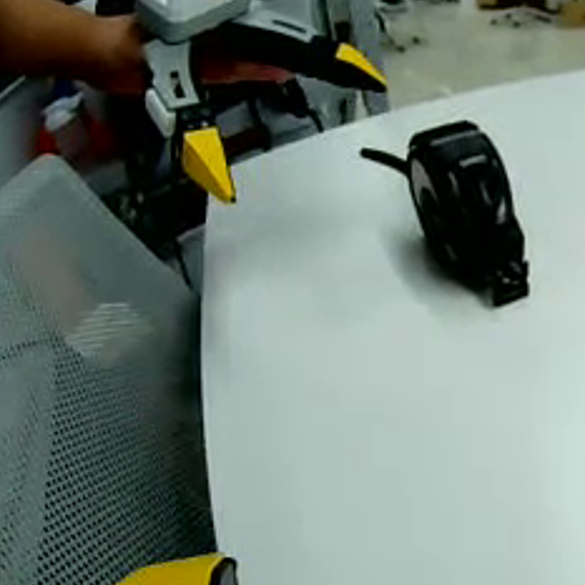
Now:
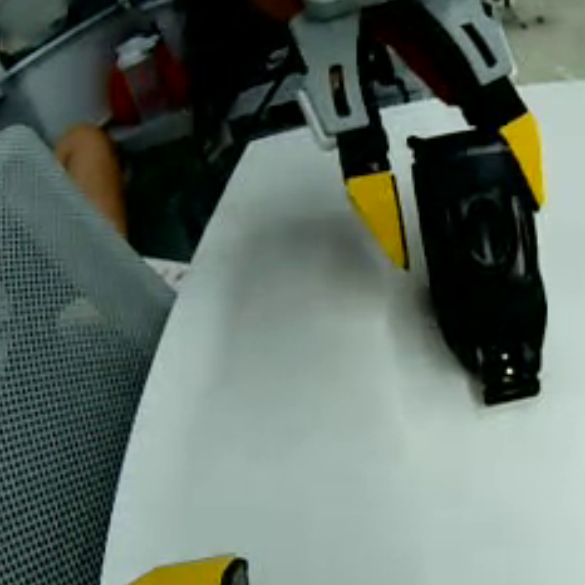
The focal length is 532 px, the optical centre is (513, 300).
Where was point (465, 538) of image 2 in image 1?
[512, 390]
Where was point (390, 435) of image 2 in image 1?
[433, 343]
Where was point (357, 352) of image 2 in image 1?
[384, 300]
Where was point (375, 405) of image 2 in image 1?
[413, 328]
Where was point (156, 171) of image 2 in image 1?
hidden
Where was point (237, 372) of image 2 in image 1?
[285, 336]
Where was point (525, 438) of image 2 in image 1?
[531, 324]
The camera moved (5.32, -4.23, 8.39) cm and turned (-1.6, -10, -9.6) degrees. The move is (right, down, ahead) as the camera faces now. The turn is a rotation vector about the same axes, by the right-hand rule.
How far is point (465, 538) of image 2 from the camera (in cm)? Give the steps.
In image 1: (512, 390)
Lens distortion: too large to triangulate
Estimated depth ≈ 17.0 cm
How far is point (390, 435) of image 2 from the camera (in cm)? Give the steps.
In image 1: (433, 343)
Lens distortion: small
Without the rotation = (433, 343) rotated by (1.6, 10, 9.6) degrees = (521, 322)
Parallax in x = 521 − 390 = 131 px
Pixels from centre = 521 − 513 = 8 px
Depth = (focal length × move right − pixels from centre × move ahead) ÷ parallax = (532 × 5.32 − 8 × 8.39) ÷ 131 = (2830.24 − 67.12) ÷ 131 = 2763.12 ÷ 131 = 21.1 cm
